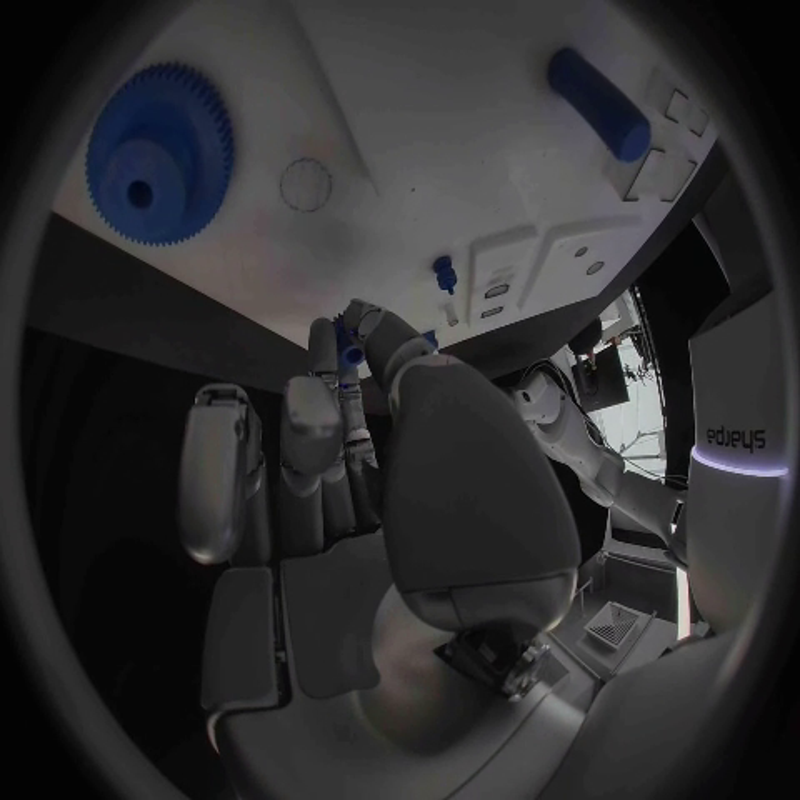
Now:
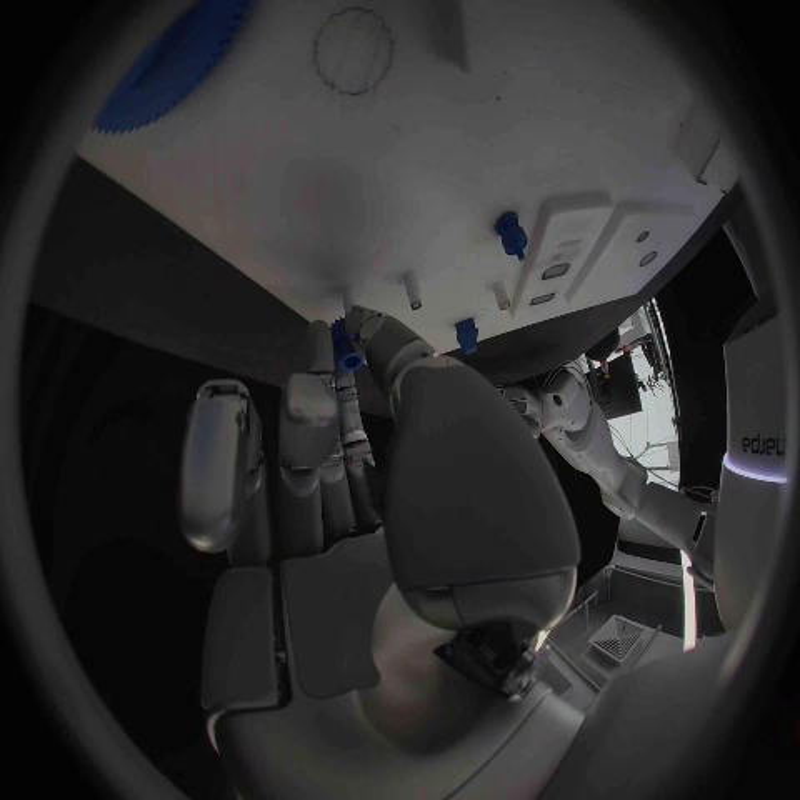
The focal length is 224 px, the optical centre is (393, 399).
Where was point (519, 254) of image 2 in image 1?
[449, 289]
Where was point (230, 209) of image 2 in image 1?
[239, 281]
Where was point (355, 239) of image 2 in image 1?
[327, 291]
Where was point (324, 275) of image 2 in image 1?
[307, 315]
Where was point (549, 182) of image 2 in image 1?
[472, 231]
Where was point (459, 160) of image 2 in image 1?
[393, 235]
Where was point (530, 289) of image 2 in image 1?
[476, 306]
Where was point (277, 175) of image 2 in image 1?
[269, 261]
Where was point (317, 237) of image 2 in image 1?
[300, 293]
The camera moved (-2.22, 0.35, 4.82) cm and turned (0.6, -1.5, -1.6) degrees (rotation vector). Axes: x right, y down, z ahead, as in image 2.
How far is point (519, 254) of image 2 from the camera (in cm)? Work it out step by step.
Match in image 1: (449, 289)
Lens distortion: too large to triangulate
Depth ~ 10.0 cm
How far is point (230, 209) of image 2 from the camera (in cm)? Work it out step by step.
Match in image 1: (239, 281)
Lens distortion: too large to triangulate
Depth ~ 6.3 cm
